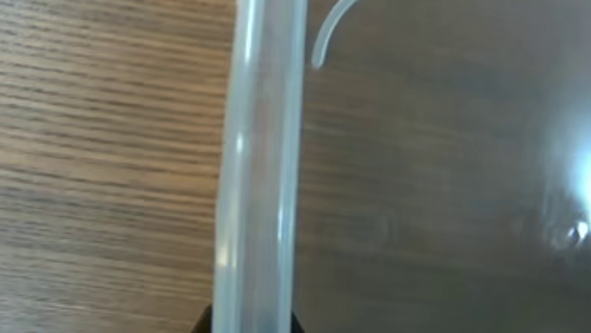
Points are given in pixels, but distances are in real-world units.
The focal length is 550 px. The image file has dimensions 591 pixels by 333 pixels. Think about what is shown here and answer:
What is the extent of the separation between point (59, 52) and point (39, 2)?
1.5 cm

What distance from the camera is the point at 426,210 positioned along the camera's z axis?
168 mm

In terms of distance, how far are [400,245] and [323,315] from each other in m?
0.032

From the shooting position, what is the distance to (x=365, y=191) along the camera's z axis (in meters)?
0.165

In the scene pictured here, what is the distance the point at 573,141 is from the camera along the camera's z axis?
0.167 metres

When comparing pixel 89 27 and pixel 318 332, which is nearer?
pixel 89 27

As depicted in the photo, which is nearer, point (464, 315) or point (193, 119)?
point (193, 119)

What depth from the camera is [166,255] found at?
0.532 ft

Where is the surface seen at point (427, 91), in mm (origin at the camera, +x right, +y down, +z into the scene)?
(38, -22, 159)

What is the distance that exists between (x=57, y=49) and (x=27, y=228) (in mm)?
54

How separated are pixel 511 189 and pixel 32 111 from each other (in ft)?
0.468

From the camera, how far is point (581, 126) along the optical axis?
0.166 m

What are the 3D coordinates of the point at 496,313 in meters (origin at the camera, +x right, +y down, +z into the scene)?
(0.063, 0.046, 0.178)

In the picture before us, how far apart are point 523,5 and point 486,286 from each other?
0.279 feet

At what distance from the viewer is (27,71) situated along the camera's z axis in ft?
0.479

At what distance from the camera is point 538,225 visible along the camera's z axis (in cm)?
17.2

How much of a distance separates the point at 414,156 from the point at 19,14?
120 millimetres

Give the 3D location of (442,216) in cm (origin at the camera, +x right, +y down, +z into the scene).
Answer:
(4.4, 1.5, 16.9)

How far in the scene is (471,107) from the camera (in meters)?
0.162

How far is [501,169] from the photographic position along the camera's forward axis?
0.549ft
